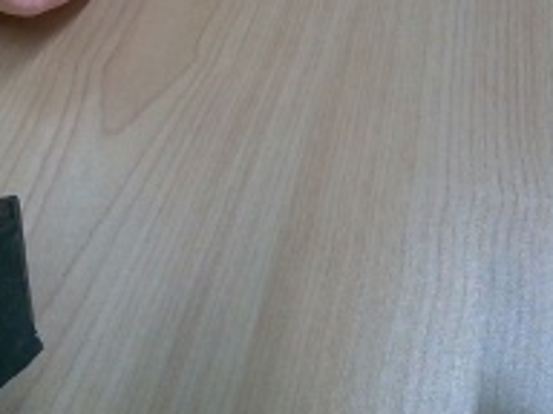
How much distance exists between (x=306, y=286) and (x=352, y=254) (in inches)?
0.49

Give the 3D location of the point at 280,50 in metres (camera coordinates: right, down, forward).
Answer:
(0.001, -0.043, 0.169)

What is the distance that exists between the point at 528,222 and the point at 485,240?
0.011m

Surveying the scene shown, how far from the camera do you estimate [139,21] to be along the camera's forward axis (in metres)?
0.176

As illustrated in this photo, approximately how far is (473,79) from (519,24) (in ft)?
0.093

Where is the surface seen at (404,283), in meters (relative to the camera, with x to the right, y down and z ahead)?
(0.026, 0.016, 0.128)

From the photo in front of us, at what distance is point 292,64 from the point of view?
0.545 ft

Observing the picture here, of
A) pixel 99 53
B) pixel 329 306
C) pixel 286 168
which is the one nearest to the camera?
pixel 329 306

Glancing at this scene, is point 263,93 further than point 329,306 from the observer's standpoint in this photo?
Yes

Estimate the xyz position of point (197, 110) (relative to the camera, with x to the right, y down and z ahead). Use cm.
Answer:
(-2.0, -2.4, 15.6)

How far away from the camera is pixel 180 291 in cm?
12.6

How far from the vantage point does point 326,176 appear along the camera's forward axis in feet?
0.473

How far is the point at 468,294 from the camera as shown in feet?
0.416

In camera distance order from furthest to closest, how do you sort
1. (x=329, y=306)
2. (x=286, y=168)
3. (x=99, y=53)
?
1. (x=99, y=53)
2. (x=286, y=168)
3. (x=329, y=306)

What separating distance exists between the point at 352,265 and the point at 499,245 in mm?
32

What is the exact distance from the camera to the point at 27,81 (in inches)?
6.36

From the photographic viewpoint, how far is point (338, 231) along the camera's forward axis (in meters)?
0.135

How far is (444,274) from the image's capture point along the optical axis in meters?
0.129

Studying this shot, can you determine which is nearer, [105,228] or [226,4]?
[105,228]

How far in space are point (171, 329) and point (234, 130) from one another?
0.053 metres

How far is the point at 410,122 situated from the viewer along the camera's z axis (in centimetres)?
15.4

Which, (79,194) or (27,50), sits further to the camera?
(27,50)
